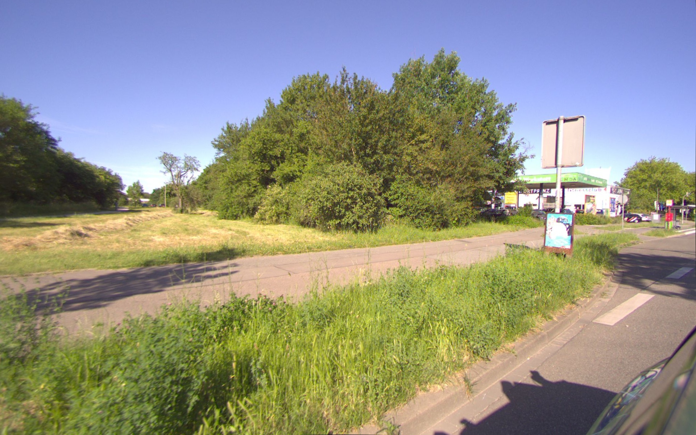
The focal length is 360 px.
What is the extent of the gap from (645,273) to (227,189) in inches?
1021

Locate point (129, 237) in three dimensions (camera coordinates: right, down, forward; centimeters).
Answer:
(-705, 77, 1187)

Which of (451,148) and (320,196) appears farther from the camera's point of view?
(451,148)

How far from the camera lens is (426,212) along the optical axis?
58.0ft

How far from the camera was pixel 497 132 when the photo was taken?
81.0 feet

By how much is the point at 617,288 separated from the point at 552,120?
4.54m

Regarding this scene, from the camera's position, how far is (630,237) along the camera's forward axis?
20.2 metres

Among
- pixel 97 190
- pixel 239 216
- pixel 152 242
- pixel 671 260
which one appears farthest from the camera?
pixel 97 190

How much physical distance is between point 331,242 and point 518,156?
1911 cm

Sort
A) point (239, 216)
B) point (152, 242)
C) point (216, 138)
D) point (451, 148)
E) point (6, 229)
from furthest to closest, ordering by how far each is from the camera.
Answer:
point (216, 138)
point (239, 216)
point (451, 148)
point (6, 229)
point (152, 242)

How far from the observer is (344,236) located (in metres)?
13.4

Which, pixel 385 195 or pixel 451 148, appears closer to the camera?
pixel 385 195

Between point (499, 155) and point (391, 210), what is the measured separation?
46.7ft

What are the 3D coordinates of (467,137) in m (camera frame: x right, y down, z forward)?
(7.92, -4.63, 22.98)

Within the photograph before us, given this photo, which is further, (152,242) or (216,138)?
(216,138)

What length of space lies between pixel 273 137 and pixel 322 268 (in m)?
16.5

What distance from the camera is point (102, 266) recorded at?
683 centimetres

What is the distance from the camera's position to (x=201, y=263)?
25.6ft

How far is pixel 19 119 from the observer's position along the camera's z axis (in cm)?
3347

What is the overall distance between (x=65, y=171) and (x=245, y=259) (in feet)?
159

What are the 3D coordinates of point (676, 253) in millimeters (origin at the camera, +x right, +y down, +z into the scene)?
(13255, 1547, 14315)

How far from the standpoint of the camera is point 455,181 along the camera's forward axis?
873 inches

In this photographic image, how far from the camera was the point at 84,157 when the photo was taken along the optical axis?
54101 millimetres
